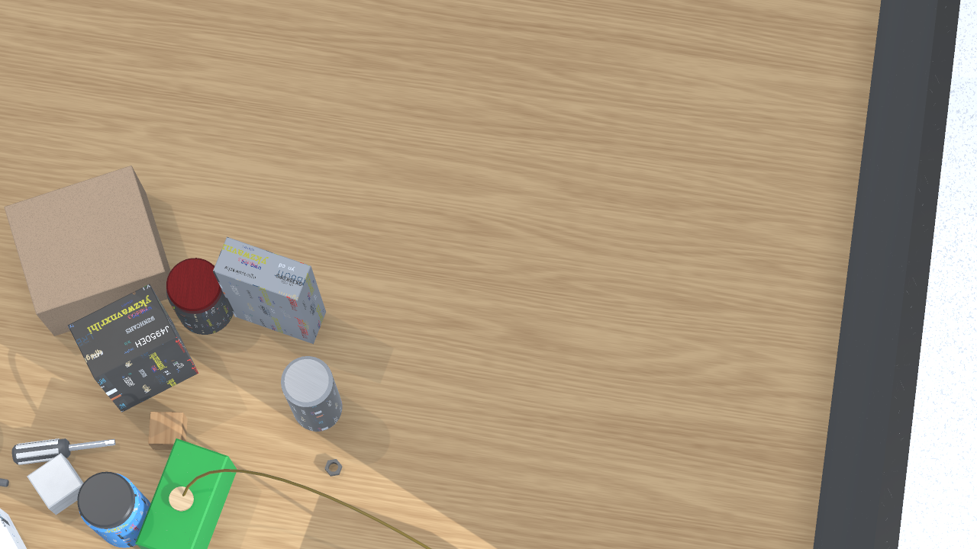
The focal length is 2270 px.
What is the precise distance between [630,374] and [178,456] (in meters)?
0.488

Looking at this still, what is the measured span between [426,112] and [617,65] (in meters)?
0.219

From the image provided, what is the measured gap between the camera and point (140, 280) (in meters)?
2.375

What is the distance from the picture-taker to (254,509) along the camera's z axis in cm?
240.4

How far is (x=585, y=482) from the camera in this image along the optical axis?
240.7 cm

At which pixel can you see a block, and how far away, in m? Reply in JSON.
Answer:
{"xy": [56, 483], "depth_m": 2.372}

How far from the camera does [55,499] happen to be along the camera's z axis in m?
2.367

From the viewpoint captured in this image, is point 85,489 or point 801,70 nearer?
point 85,489

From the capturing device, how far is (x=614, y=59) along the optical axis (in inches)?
99.73

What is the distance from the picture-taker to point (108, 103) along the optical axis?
2.527m

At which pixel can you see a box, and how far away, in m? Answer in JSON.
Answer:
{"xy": [133, 348], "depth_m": 2.282}

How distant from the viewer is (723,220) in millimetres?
2482

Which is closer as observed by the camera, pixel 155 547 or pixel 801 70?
pixel 155 547

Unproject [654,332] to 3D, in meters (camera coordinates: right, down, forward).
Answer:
(0.179, 0.062, 2.450)

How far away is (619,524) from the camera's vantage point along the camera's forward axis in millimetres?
2395

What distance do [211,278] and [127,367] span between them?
138mm

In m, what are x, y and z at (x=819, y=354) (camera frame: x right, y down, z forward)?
(0.356, 0.086, 2.441)

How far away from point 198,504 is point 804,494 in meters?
0.635
